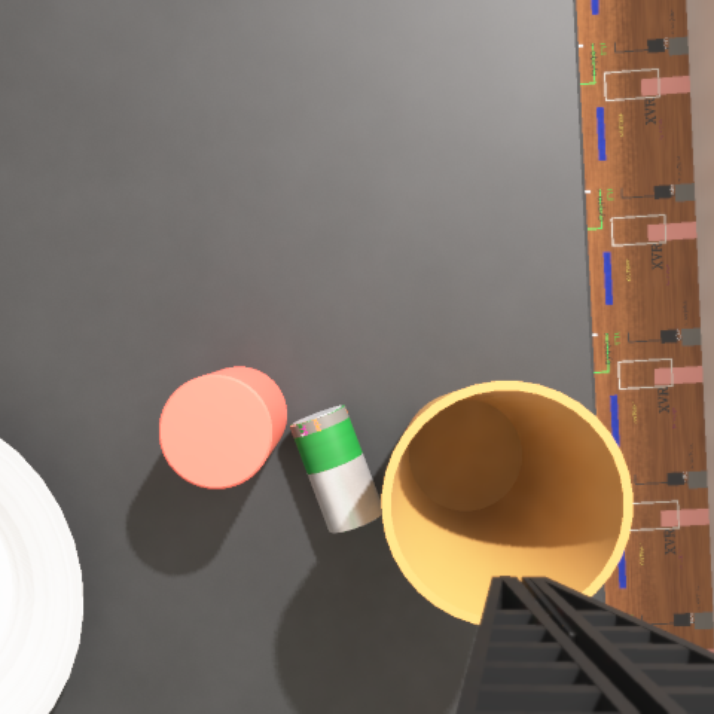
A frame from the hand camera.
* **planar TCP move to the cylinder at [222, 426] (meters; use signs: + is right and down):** [-0.076, -0.021]
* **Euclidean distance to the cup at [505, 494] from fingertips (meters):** 0.210
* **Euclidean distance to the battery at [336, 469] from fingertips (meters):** 0.189
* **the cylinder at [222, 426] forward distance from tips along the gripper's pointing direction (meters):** 0.150
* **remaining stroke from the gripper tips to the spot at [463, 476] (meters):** 0.205
